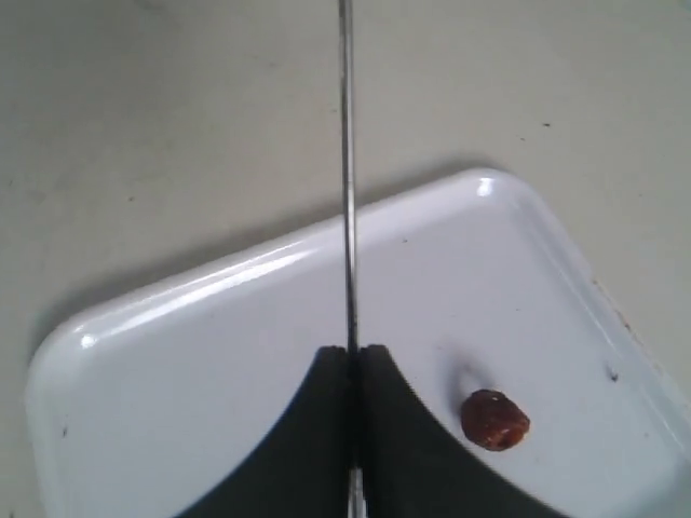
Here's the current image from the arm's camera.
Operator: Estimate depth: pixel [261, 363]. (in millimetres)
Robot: Approx. 247 mm.
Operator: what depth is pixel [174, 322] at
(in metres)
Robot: Approx. 0.254 m.
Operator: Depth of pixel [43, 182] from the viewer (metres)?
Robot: Approx. 0.288 m.
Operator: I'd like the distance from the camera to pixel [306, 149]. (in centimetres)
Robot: Approx. 30.7 cm.
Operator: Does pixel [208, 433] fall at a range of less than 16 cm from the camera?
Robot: No.
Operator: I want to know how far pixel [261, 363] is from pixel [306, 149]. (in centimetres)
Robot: Approx. 12.5 cm.
